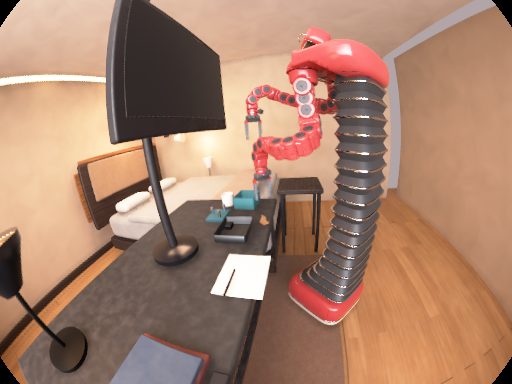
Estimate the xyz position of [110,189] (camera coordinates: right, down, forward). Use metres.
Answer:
(-2.152, -0.037, 2.120)

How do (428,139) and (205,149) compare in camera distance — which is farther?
(205,149)

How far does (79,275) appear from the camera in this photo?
147.3cm

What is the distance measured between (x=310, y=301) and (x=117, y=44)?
167.1 cm

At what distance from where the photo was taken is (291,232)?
7.691ft

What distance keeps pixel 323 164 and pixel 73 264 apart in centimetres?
421.6

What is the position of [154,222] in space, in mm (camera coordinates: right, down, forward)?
(-1020, 306, 1634)

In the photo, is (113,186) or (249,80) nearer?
(113,186)

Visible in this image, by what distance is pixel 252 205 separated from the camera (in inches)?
51.51

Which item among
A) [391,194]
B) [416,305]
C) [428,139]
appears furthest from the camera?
[391,194]

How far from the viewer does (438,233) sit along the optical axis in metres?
1.594

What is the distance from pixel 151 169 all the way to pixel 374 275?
194.3cm

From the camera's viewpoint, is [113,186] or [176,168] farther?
[176,168]

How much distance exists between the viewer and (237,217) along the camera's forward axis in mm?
1127

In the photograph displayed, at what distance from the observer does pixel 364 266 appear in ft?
3.263

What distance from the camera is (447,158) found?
142.1 cm

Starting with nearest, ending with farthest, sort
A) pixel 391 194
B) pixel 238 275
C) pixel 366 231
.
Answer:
pixel 238 275 < pixel 366 231 < pixel 391 194

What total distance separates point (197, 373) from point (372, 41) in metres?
3.476

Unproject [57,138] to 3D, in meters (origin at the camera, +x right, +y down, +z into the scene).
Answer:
(-2.581, -0.696, 1.293)

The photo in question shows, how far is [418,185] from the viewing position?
2174 millimetres

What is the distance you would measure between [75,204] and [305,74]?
2952 millimetres

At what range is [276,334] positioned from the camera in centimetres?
101.8

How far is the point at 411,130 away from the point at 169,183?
13.877ft
